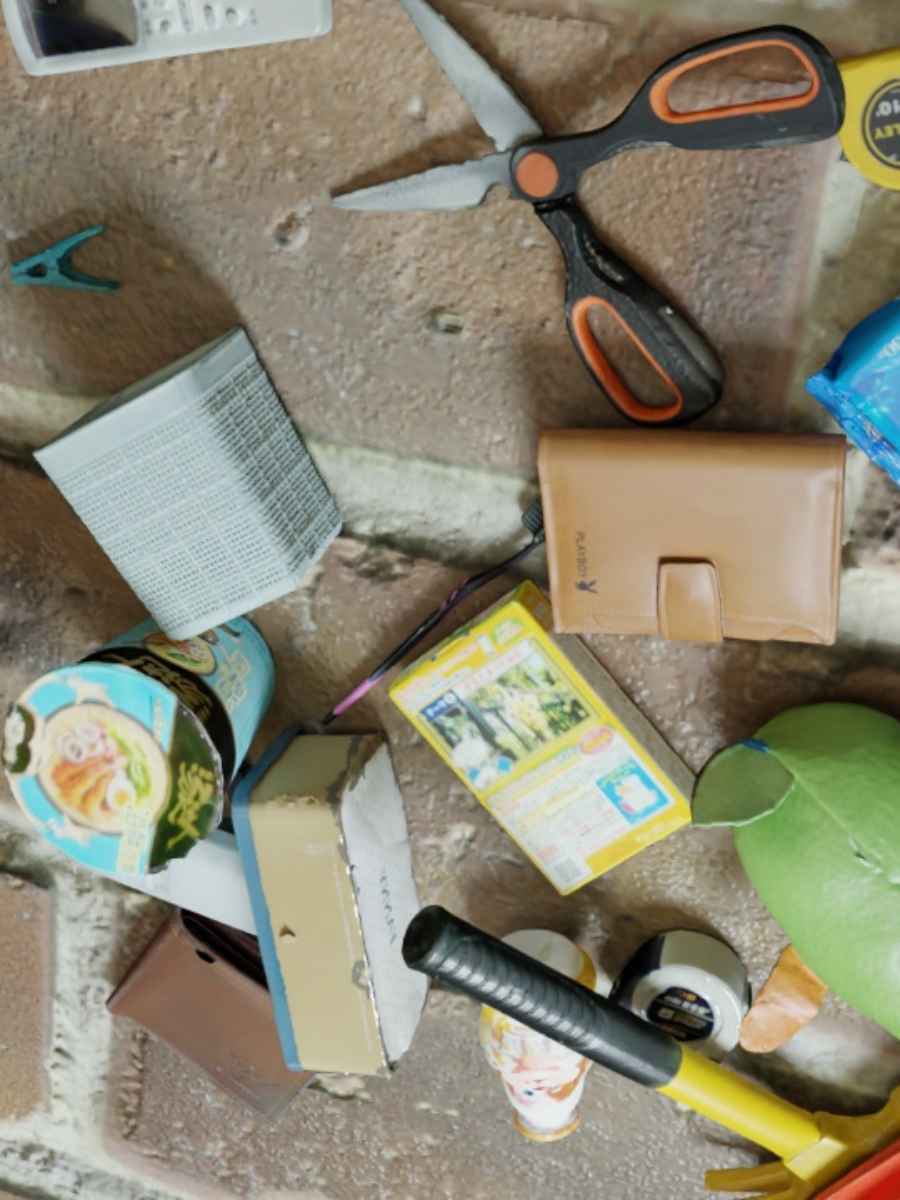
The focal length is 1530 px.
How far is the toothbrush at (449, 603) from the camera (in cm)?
75.0
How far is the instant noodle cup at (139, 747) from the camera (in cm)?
75.1
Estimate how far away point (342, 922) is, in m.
0.755
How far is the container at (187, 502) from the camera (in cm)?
71.6
